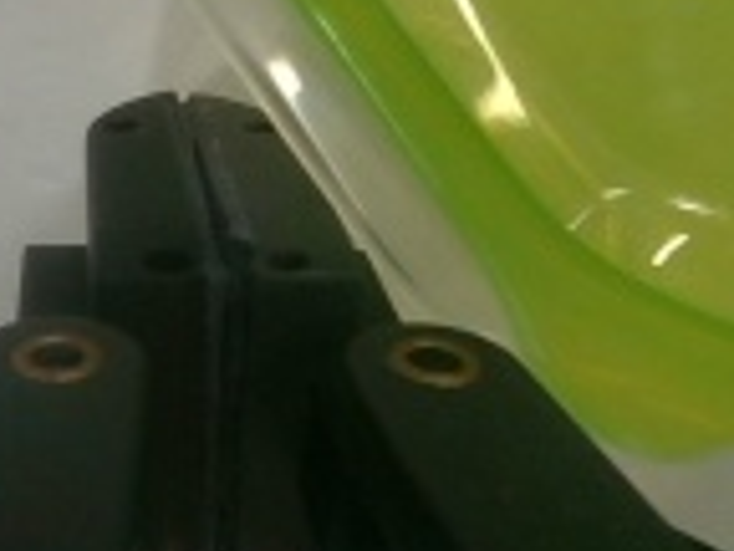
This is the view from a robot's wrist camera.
From the camera, how far is the green lid located at (660, 17)? Answer in cm. Format: JSON
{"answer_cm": 19.2}

Check which of the spot at pixel (150, 170) and the spot at pixel (425, 482) is farther from the camera. Format: JSON
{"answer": "spot at pixel (150, 170)"}

I'd like to know the distance between the spot at pixel (150, 170) and the green lid located at (660, 17). Answer in cm. Format: JSON
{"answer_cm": 11.6}

Calculate the distance from the spot at pixel (705, 79) to the spot at pixel (323, 303). Answer in cm. Format: JSON
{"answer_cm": 12.1}

How far does the spot at pixel (323, 303) lie from the point of view of this shot? Answer in cm. Format: JSON
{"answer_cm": 8.8}

i need the depth for the spot at pixel (84, 278)
Answer in cm. Format: JSON
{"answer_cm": 9.2}

Please determine how far apart the spot at pixel (425, 482) and the spot at pixel (53, 135) are. Answer in cm. Format: JSON
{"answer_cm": 9.9}

